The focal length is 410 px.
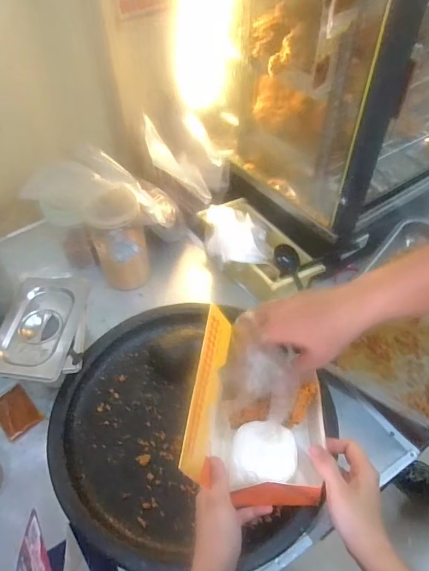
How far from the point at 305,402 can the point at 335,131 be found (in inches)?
15.37

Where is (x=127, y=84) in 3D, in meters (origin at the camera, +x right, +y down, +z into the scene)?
(-0.172, -0.392, 0.848)

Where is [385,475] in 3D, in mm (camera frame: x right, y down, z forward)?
(239, 269, 569)

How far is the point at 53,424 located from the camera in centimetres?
52.8

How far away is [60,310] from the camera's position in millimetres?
628

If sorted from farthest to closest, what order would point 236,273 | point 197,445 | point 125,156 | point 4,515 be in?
point 125,156
point 236,273
point 4,515
point 197,445

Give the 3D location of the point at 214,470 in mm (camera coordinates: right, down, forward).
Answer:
(0, 197, 424)

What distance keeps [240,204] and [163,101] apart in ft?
0.872

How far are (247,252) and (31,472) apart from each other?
475mm

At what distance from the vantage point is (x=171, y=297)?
2.517 feet

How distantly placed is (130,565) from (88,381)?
241 mm

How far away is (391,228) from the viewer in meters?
0.793

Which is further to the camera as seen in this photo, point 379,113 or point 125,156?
point 125,156

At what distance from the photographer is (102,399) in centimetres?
57.3

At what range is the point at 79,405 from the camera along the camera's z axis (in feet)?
1.816

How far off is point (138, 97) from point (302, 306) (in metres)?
0.628

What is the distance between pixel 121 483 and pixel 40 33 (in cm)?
81.0

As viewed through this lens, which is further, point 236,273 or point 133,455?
point 236,273

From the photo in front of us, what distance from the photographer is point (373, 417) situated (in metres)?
0.606

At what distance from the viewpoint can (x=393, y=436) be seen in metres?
0.591

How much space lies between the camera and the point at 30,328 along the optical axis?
1.981 ft

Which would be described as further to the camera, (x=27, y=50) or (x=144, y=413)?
(x=27, y=50)

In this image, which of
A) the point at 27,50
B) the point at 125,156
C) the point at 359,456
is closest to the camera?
the point at 359,456
